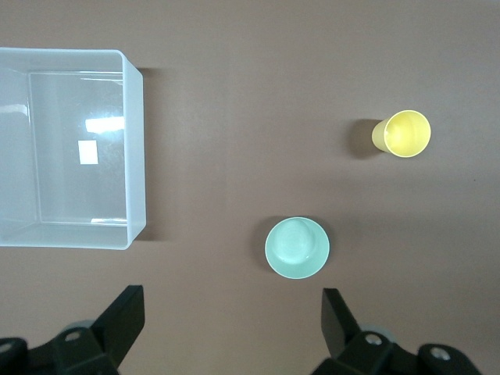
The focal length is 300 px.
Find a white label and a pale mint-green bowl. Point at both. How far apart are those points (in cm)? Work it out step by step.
White label: pixel (87, 148), depth ≈ 58.3 cm
Pale mint-green bowl: pixel (298, 244), depth ≈ 60.1 cm
Gap in the image plane ≈ 45.1 cm
Depth gap = 60.1 − 58.3 = 1.8 cm
Total distance = √(gap in the image plane² + depth gap²) = √(45.1² + 1.8²) = 45.1 cm
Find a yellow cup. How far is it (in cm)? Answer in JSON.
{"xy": [401, 136], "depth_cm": 55.2}
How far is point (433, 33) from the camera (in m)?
0.548
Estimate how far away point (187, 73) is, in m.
0.562
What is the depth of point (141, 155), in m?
0.567
